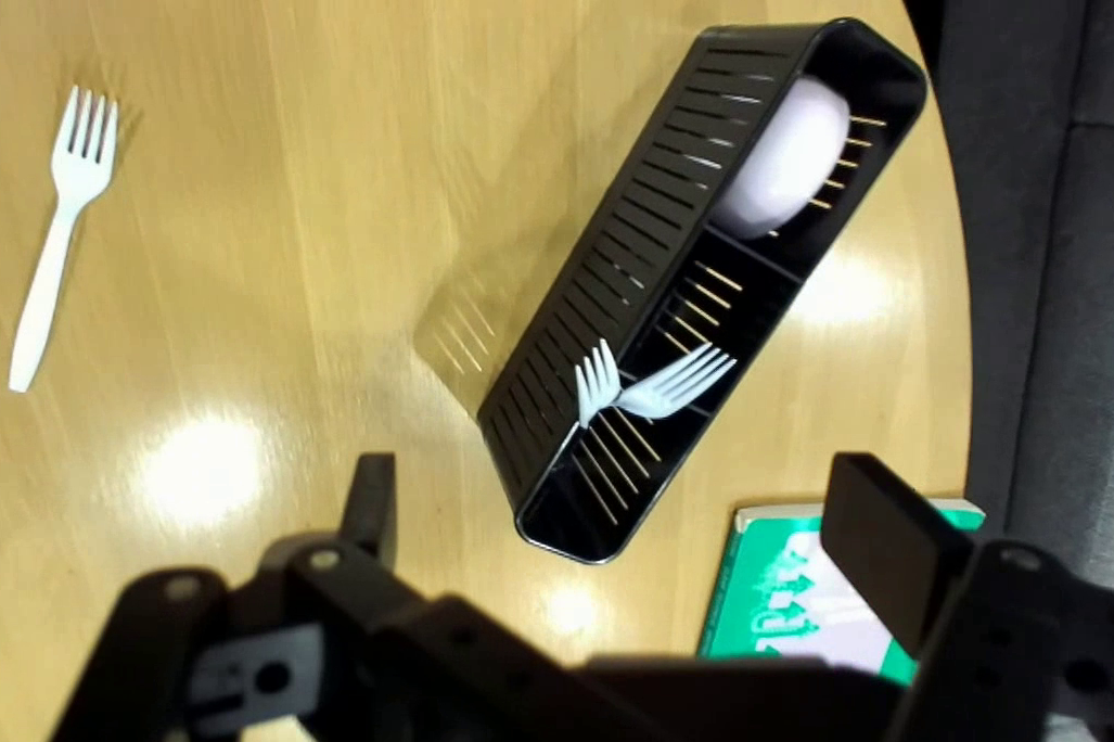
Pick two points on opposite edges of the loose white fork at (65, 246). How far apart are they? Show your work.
Real size ≈ 13.2 cm
Edges: (43, 358), (96, 96)
Apparent size = √((96 - 43)² + (358 - 96)²) = 267 px
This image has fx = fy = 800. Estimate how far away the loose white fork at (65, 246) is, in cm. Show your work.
Distance from the camera = focal length · real size / apparent size = 800 · 13.2 / 267 = 39.6 cm
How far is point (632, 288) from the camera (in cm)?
36.6
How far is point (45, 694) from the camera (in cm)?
48.2
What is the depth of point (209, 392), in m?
0.430
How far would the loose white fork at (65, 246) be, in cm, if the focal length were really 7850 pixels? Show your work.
Distance from the camera = focal length · real size / apparent size = 7850 · 13.2 / 267 = 388.1 cm
